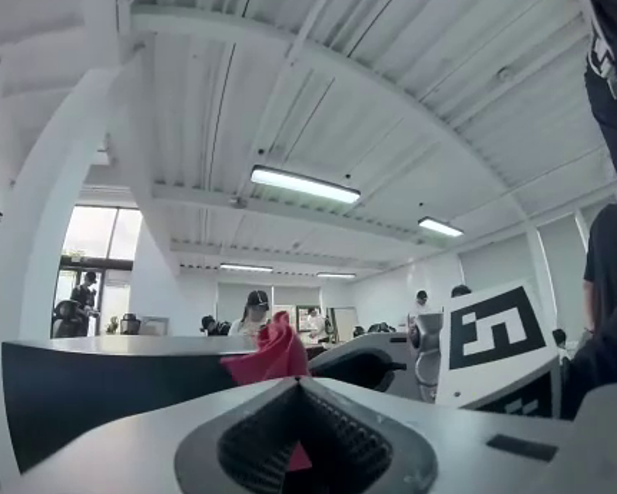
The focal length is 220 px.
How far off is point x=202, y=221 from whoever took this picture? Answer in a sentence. Its depth is about 3.30 metres.
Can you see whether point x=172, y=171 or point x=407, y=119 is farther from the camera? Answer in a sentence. The more distant is point x=172, y=171.
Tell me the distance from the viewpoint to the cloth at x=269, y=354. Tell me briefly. 0.16 metres from the camera.
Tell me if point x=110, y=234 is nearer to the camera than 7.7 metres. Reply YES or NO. YES
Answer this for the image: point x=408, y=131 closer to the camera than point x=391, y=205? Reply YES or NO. YES
